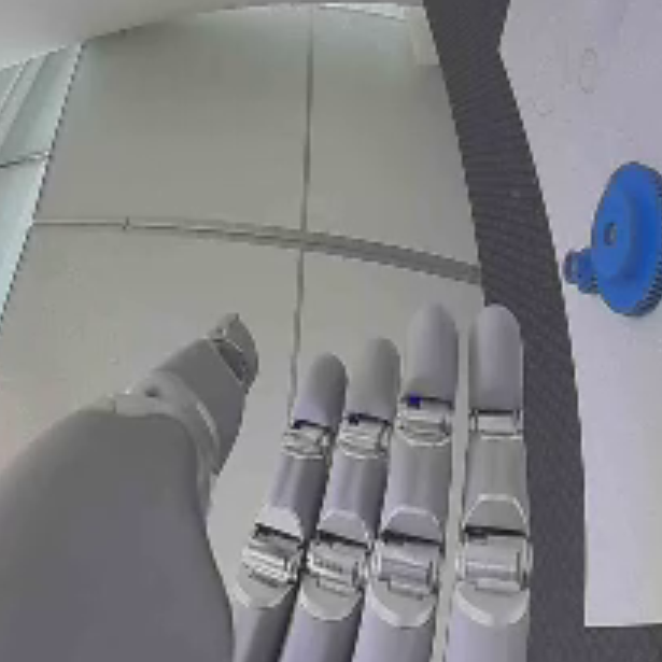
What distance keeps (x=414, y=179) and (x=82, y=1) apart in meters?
1.156

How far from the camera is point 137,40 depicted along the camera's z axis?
5.481 ft

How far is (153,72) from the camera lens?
1591 millimetres

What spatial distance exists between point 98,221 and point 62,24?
586mm

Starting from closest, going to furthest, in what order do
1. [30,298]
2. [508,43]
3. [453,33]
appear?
1. [508,43]
2. [453,33]
3. [30,298]

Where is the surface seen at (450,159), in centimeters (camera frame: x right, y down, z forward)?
(42.0, -46.8, 152.6)

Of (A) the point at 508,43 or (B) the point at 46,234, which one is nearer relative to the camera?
(A) the point at 508,43

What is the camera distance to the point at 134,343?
1.178 metres

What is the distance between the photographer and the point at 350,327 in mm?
1282

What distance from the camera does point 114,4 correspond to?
3.953 ft

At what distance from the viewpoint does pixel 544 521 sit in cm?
31.8

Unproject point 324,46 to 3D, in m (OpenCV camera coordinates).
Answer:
(0.025, -0.890, 1.684)

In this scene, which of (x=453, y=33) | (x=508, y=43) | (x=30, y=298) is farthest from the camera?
(x=30, y=298)

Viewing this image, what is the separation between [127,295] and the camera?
1.238 meters

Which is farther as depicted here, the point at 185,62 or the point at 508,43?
the point at 185,62

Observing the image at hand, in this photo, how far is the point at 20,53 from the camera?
1271 millimetres

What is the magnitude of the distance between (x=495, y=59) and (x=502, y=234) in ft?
0.444

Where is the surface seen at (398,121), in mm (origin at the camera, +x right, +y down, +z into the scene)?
(261, -590, 1571)

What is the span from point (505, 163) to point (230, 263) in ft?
3.324

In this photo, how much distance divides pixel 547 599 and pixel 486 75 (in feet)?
1.280

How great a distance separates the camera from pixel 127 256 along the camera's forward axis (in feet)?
4.234

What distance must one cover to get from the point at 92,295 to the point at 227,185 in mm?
519

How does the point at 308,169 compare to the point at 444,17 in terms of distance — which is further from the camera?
the point at 308,169
